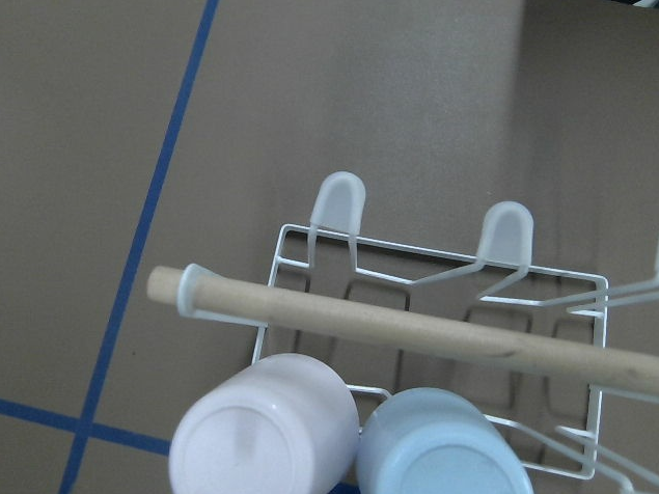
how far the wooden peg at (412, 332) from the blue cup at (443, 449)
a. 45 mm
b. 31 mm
a.
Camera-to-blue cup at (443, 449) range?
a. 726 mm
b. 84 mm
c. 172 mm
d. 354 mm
c.
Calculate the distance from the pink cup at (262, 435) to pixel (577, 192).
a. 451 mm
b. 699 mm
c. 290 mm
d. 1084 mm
c.
